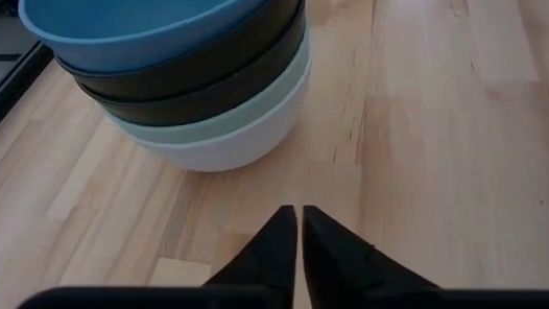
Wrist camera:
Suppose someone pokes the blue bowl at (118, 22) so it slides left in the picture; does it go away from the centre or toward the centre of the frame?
away from the centre
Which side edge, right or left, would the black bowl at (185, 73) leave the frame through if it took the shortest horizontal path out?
left
